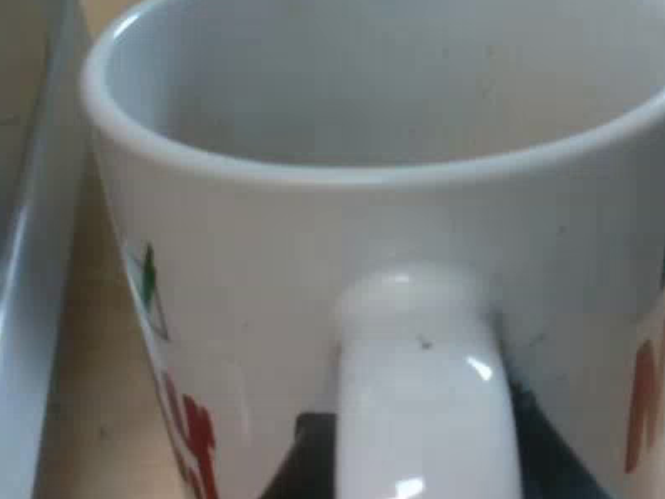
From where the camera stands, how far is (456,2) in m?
0.168

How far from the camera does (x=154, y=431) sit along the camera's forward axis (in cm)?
26.9

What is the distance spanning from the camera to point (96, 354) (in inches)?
11.54

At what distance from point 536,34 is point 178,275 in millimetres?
77

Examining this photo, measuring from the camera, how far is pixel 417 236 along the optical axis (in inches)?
4.38

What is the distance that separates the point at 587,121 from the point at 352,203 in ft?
0.234

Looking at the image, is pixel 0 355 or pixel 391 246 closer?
pixel 391 246

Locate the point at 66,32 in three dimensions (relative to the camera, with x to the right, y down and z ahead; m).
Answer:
(-0.085, -0.070, 0.340)

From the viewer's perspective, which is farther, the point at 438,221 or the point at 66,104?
the point at 66,104

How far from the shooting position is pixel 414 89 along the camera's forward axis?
17.7cm

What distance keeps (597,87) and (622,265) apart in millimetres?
45

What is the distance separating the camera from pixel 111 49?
0.460ft

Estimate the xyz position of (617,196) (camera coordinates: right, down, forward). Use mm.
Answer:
(34, -6, 120)

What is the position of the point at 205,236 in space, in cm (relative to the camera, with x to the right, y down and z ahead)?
(-1.4, -0.1, 11.7)

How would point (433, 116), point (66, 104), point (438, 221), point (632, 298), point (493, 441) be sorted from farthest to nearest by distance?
point (66, 104) > point (433, 116) > point (632, 298) > point (438, 221) > point (493, 441)

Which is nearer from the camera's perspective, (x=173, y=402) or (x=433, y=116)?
(x=173, y=402)

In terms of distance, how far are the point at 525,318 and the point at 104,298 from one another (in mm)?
211

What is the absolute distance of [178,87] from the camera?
156mm

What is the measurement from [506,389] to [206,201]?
0.040m

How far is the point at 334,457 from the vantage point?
0.305 feet

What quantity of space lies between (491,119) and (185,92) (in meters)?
0.054

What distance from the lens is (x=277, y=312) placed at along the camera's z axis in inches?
4.66

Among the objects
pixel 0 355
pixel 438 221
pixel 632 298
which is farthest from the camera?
pixel 0 355
